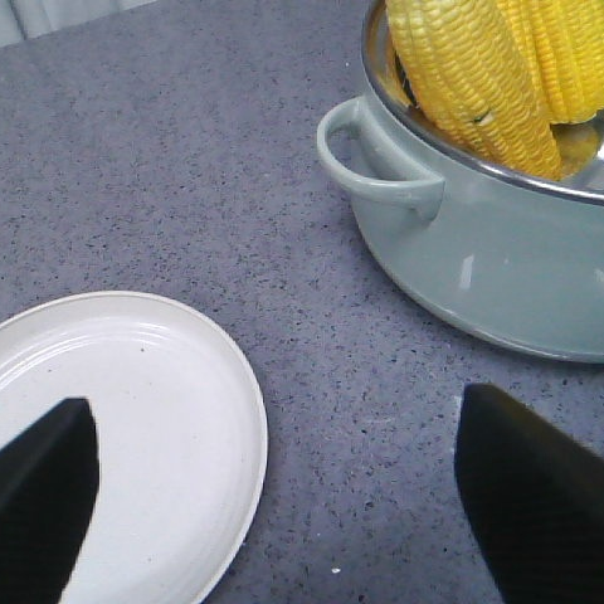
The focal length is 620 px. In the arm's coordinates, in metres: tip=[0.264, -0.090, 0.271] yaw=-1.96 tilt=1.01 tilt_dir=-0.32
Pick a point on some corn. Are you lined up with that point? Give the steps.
Corn: at (464, 66)
Where the gripper would land if it went straight down: below the picture
Offset right in the picture ≈ 0.074 m
Offset up in the picture ≈ 0.176 m
Picture right, in the arm's axes = (cos(yaw), sin(yaw)) = (cos(-1.96), sin(-1.96)) = (-0.379, -0.925)
Picture up, in the arm's axes = (-sin(yaw), cos(yaw)) = (0.925, -0.379)
Move = offset right × picture right + offset up × picture up = 0.074 × (-0.379, -0.925) + 0.176 × (0.925, -0.379) = (0.135, -0.135) m
New position = tip + move = (0.264, -0.090) + (0.135, -0.135) = (0.399, -0.225) m
Distance to move = √(0.135² + (-0.135)²) = 0.191 m
Lined up (within 0.02 m)? 0.191 ≥ 0.02, so no
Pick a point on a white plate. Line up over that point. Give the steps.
White plate: at (169, 384)
Where the gripper would land if it went straight down: below the picture
Offset right in the picture ≈ -0.078 m
Offset up in the picture ≈ 0.113 m
Picture right, in the arm's axes = (cos(yaw), sin(yaw)) = (cos(-1.96), sin(-1.96)) = (-0.379, -0.925)
Picture up, in the arm's axes = (-sin(yaw), cos(yaw)) = (0.925, -0.379)
Move = offset right × picture right + offset up × picture up = -0.078 × (-0.379, -0.925) + 0.113 × (0.925, -0.379) = (0.134, 0.029) m
New position = tip + move = (0.264, -0.090) + (0.134, 0.029) = (0.398, -0.061) m
Distance to move = √(0.134² + 0.029²) = 0.137 m
Already lined up (within 0.02 m)? 0.137 ≥ 0.02, so no
